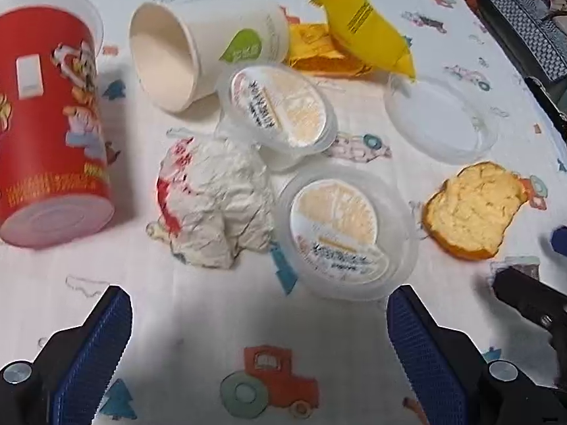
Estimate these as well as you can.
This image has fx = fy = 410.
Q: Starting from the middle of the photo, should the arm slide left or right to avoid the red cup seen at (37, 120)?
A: right
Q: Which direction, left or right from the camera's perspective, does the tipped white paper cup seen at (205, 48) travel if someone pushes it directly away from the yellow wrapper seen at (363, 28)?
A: left
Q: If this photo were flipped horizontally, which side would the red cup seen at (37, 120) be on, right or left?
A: right
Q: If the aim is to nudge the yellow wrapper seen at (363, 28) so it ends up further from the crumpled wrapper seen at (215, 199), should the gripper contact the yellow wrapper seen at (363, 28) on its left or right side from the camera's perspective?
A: left
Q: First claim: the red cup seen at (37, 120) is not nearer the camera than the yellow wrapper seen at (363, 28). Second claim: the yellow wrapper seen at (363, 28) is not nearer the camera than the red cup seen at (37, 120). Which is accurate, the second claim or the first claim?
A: the second claim
